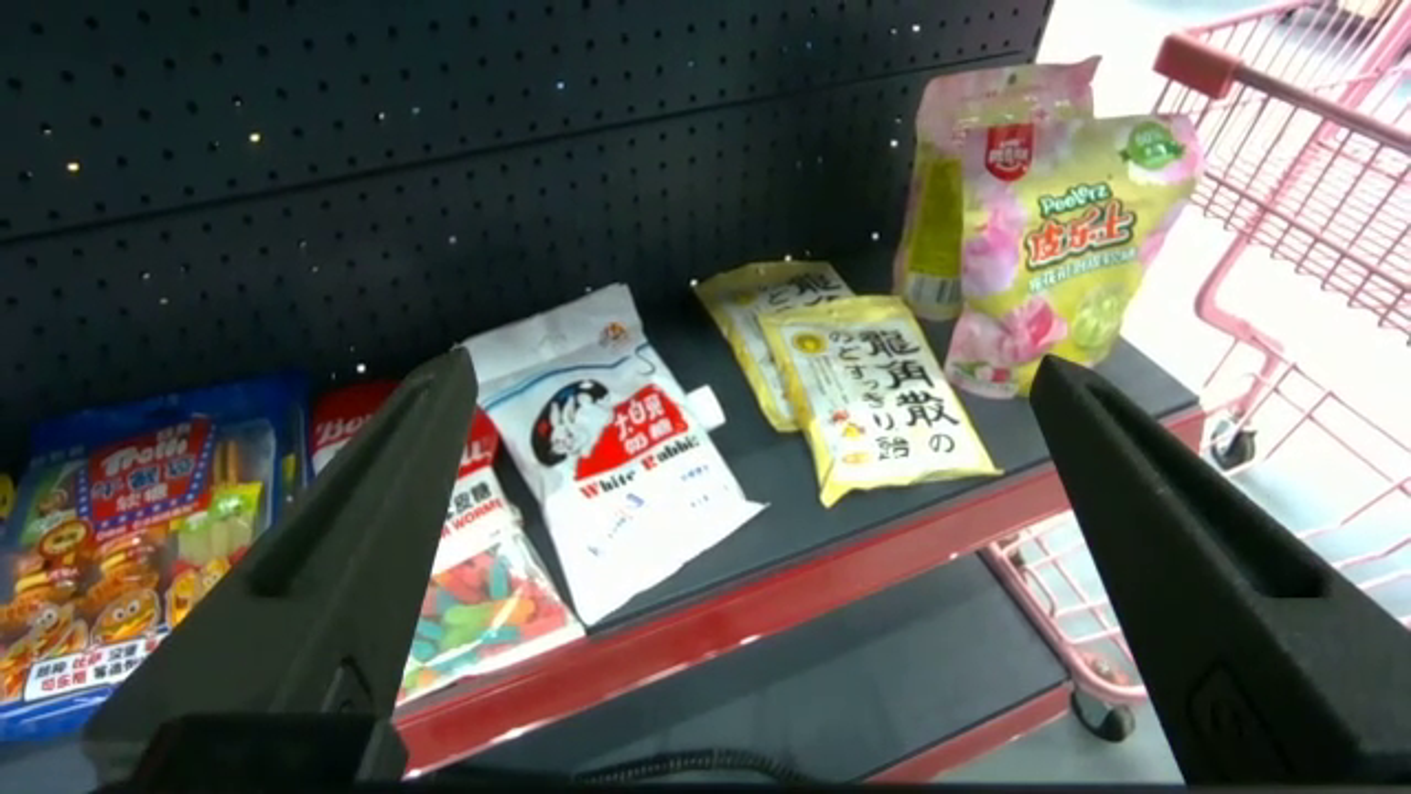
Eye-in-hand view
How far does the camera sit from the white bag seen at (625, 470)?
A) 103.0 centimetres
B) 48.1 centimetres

B) 48.1 centimetres

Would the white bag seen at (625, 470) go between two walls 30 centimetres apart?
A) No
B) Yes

B) Yes

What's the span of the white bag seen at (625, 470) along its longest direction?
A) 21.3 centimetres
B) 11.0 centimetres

A) 21.3 centimetres

